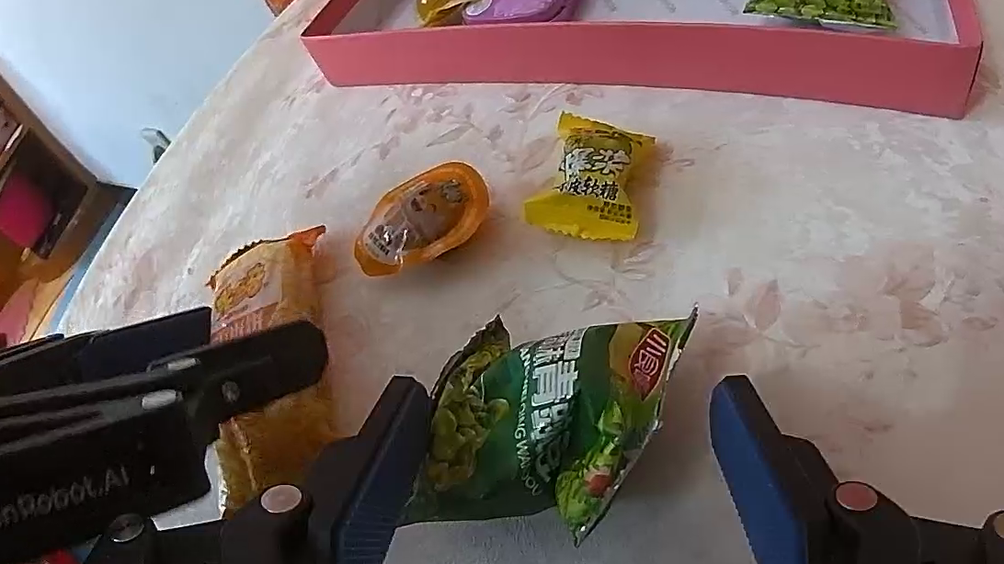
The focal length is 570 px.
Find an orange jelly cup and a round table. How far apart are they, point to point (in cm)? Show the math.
Orange jelly cup: at (421, 217), depth ≈ 16.8 cm
Round table: at (986, 313), depth ≈ 12.3 cm
Gap across the image ≈ 16.1 cm
Depth gap = 16.8 − 12.3 = 4.5 cm
Total distance = √(gap across the image² + depth gap²) = √(16.1² + 4.5²) = 16.7 cm
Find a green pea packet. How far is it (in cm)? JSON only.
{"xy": [564, 423], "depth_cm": 10.7}
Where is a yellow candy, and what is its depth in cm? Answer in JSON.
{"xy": [596, 189], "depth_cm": 15.8}
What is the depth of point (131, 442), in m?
0.071
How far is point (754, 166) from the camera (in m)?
0.170
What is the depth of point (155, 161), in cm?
88.8
